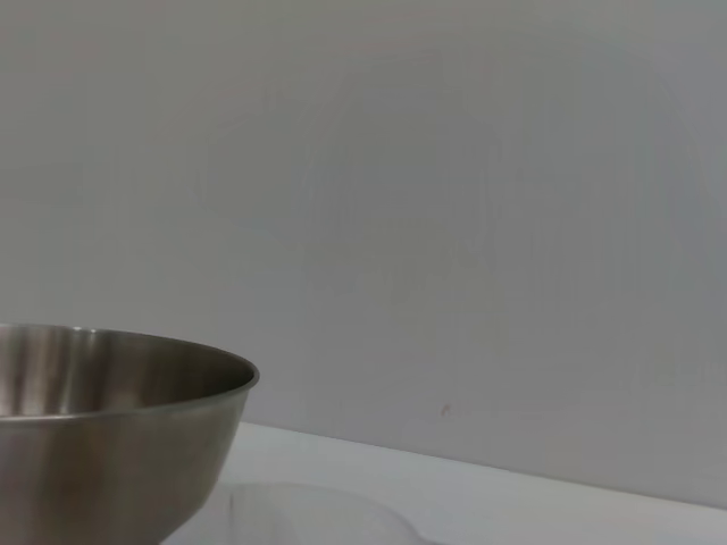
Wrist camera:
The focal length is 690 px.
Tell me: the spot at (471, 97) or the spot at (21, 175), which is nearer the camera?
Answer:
The spot at (471, 97).
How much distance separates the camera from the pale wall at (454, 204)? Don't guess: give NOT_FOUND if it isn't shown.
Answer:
20.2 inches.
